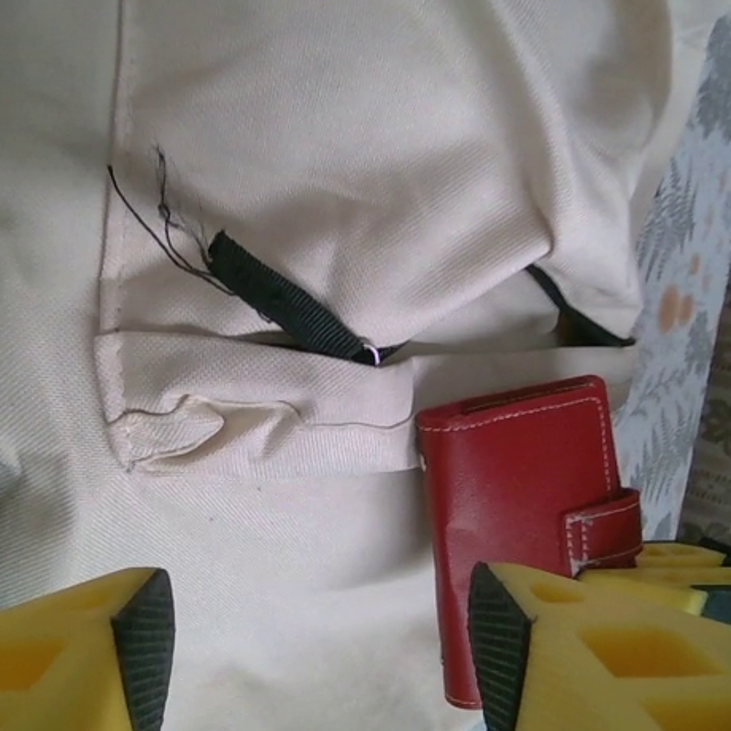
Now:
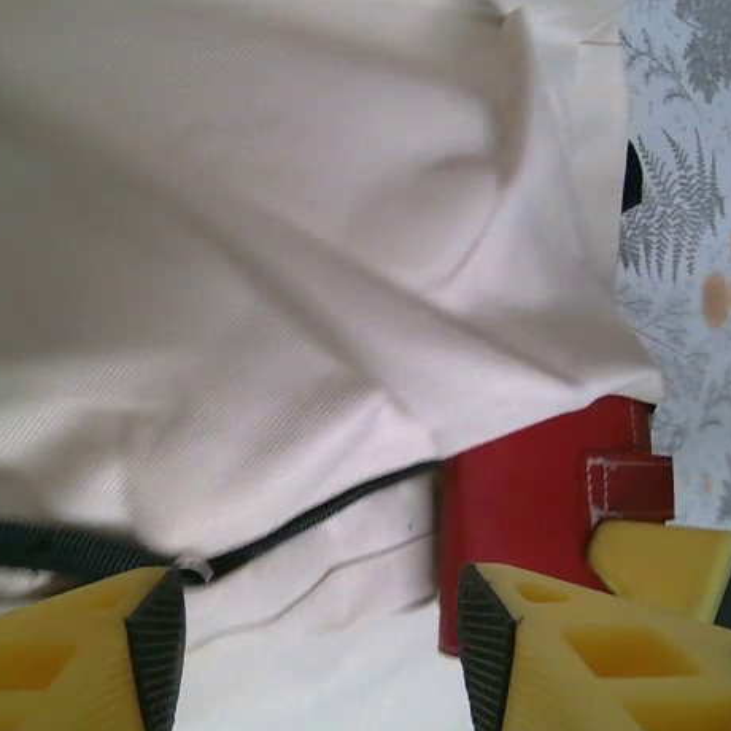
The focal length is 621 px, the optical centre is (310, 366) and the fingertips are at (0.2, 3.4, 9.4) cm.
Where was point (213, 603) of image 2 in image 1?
[370, 385]
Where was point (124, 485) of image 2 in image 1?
[334, 262]
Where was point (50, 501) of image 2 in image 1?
[282, 259]
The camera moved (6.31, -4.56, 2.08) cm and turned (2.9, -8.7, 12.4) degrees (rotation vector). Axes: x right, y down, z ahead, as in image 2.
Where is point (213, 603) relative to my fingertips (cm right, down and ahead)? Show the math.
In image 1: (370, 385)
Lens distortion: small
Without the rotation = (370, 385) rotated by (-2.9, 8.7, -12.4) degrees = (473, 393)
Shift in x = 473 − 213 = 260 px
Pixels from centre = 473 − 310 = 163 px
Depth = (focal length × move right − pixels from centre × move ahead) ÷ shift = (621 × 6.31 − 163 × 2.08) ÷ 260 = (3918.51 − 339.04) ÷ 260 = 3579.47 ÷ 260 = 13.8 cm
Right of the camera = (x − centre x) × depth ÷ focal length = (213 − 310) × 13.8 ÷ 621 = -2.2 cm
Down from the camera = (y − centre y) × depth ÷ focal length = (603 − 366) × 13.8 ÷ 621 = 5.3 cm
Offset = (right, down, depth) − fingertips = (-2.2, 5.3, 13.8) − (0.2, 3.4, 9.4) = (-2.4, 1.9, 4.4) cm
Between the fingers? no
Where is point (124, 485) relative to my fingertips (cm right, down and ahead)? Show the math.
In image 1: (334, 262)
Lens distortion: small
Without the rotation = (334, 262) rotated by (-2.9, 8.7, -12.4) degrees = (409, 280)
Shift in x = 409 − 124 = 285 px
Pixels from centre = 409 − 310 = 99 px
Depth = (focal length × move right − pixels from centre × move ahead) ÷ shift = (621 × 6.31 − 99 × 2.08) ÷ 285 = (3918.51 − 205.92) ÷ 285 = 3712.59 ÷ 285 = 13.0 cm
Right of the camera = (x − centre x) × depth ÷ focal length = (124 − 310) × 13.0 ÷ 621 = -3.9 cm
Down from the camera = (y − centre y) × depth ÷ focal length = (485 − 366) × 13.0 ÷ 621 = 2.5 cm
Offset = (right, down, depth) − fingertips = (-3.9, 2.5, 13.0) − (0.2, 3.4, 9.4) = (-4.1, -0.9, 3.6) cm
Between the fingers? no
